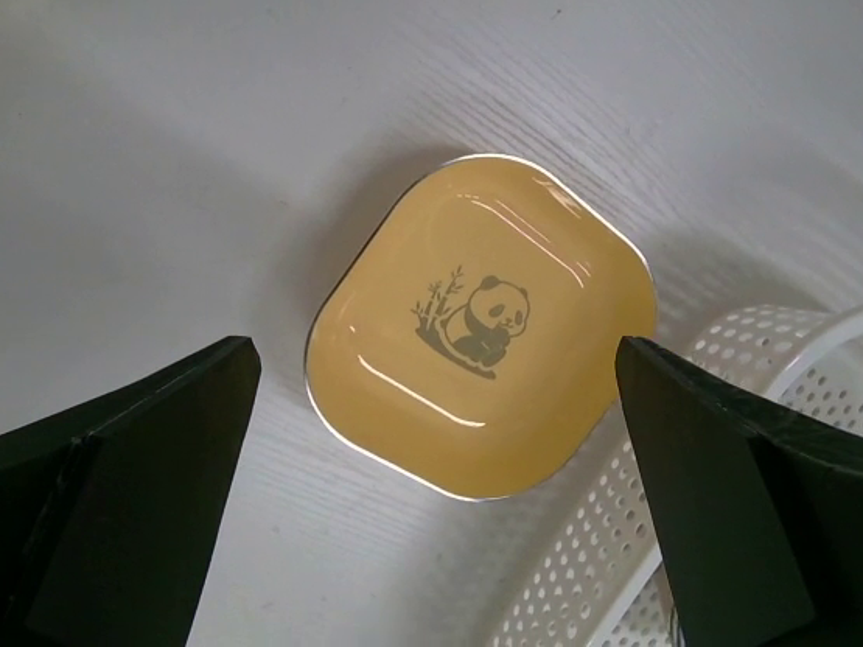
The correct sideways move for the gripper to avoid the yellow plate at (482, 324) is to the left.
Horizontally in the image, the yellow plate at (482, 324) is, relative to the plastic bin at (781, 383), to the left.
